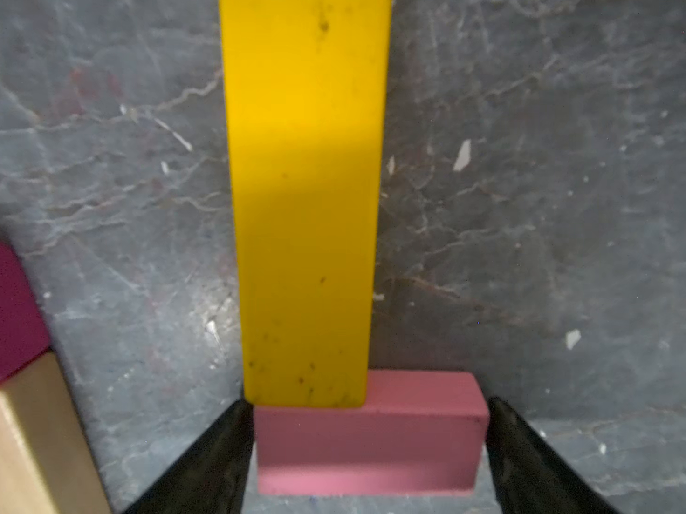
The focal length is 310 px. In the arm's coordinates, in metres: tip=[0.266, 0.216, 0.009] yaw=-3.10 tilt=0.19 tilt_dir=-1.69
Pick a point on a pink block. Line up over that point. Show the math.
Pink block: at (369, 443)
Going straight down, the gripper lands at: (378, 413)
Error right in the picture ≈ -0.003 m
Error up in the picture ≈ 0.003 m
Picture right, in the arm's axes = (cos(yaw), sin(yaw)) = (cos(-3.10), sin(-3.10)) = (-0.999, -0.042)
Picture up, in the arm's axes = (-sin(yaw), cos(yaw)) = (0.042, -0.999)
Move = error right · picture right + error up · picture up = -0.003 · (-0.999, -0.042) + 0.003 · (0.042, -0.999) = (0.003, -0.003) m
Goal = tip + move = (0.266, 0.216) + (0.003, -0.003) = (0.269, 0.213) m
Length of the move = √(0.003² + (-0.003)²) = 0.004 m
Lined up to begin with (within 0.02 m)? 0.004 < 0.02, so yes
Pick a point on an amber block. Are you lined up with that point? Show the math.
Amber block: at (305, 172)
Going straight down, the gripper lands at: (378, 413)
Error right in the picture ≈ -0.015 m
Error up in the picture ≈ 0.069 m
Picture right, in the arm's axes = (cos(yaw), sin(yaw)) = (cos(-3.10), sin(-3.10)) = (-0.999, -0.042)
Picture up, in the arm's axes = (-sin(yaw), cos(yaw)) = (0.042, -0.999)
Move = error right · picture right + error up · picture up = -0.015 · (-0.999, -0.042) + 0.069 · (0.042, -0.999) = (0.018, -0.068) m
Goal = tip + move = (0.266, 0.216) + (0.018, -0.068) = (0.284, 0.148) m
Length of the move = √(0.018² + (-0.068)²) = 0.070 m
Lined up (within 0.02 m)? 0.070 ≥ 0.02, so no
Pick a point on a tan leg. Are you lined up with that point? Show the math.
Tan leg: at (6, 448)
Going straight down, the gripper lands at: (378, 413)
Error right in the picture ≈ -0.092 m
Error up in the picture ≈ 0.006 m, after correcting for the viewing angle (in raw pixels, the point is below the landing spot)
Picture right, in the arm's axes = (cos(yaw), sin(yaw)) = (cos(-3.10), sin(-3.10)) = (-0.999, -0.042)
Picture up, in the arm's axes = (-sin(yaw), cos(yaw)) = (0.042, -0.999)
Move = error right · picture right + error up · picture up = -0.092 · (-0.999, -0.042) + 0.006 · (0.042, -0.999) = (0.092, -0.002) m
Goal = tip + move = (0.266, 0.216) + (0.092, -0.002) = (0.358, 0.214) m
Length of the move = √(0.092² + (-0.002)²) = 0.092 m
Lined up (within 0.02 m)? 0.092 ≥ 0.02, so no
